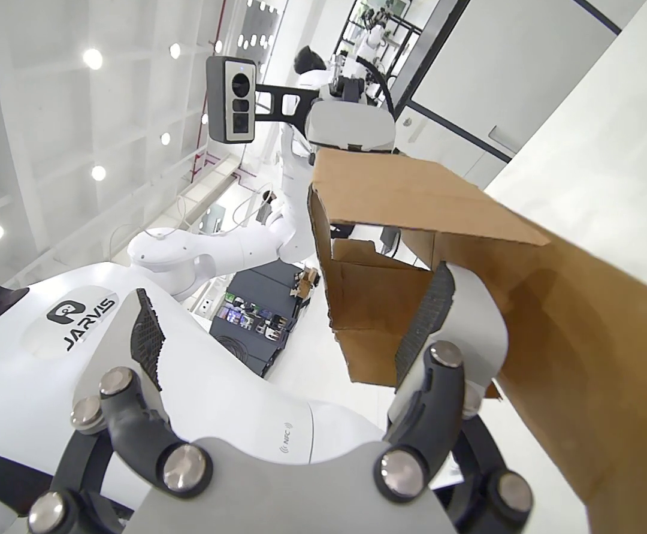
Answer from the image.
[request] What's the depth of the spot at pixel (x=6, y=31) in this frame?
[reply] It's roughly 2.38 meters from the lens.
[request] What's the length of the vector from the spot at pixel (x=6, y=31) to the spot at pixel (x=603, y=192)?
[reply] Around 4.70 meters, point to point.
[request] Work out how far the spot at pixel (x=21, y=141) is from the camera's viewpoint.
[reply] Looks like 2.93 meters.
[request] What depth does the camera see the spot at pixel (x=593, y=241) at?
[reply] Its depth is about 0.37 meters.
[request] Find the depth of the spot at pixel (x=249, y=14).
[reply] 5.82 meters from the camera.
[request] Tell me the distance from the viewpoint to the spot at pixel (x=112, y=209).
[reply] I'd say 4.98 meters.
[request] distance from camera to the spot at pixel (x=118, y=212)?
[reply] Roughly 5.17 meters.
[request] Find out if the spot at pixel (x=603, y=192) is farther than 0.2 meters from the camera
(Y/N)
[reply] Y
